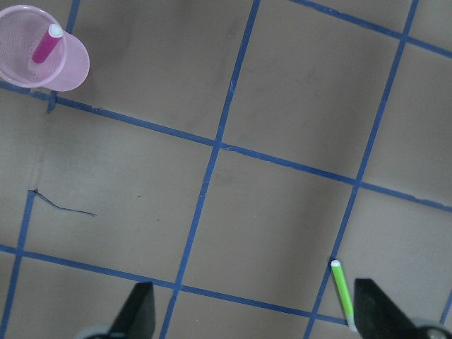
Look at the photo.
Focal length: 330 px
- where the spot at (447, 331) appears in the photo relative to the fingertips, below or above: below
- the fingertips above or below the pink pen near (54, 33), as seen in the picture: below
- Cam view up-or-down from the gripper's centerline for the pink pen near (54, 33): up
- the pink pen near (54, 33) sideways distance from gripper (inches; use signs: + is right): -7.9
